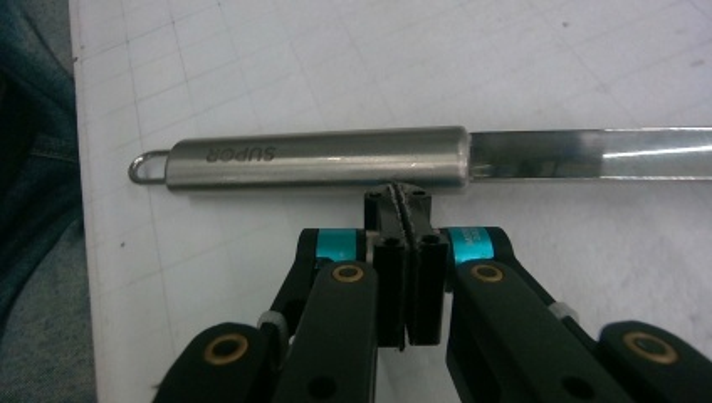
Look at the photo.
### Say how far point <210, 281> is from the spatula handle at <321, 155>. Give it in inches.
2.2 in.

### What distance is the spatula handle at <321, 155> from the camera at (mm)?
117 mm.

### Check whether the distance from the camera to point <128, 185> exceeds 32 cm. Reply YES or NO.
NO.

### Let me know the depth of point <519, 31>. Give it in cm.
14.1 cm.

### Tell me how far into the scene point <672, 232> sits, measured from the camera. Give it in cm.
10.6 cm.

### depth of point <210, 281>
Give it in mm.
121 mm.

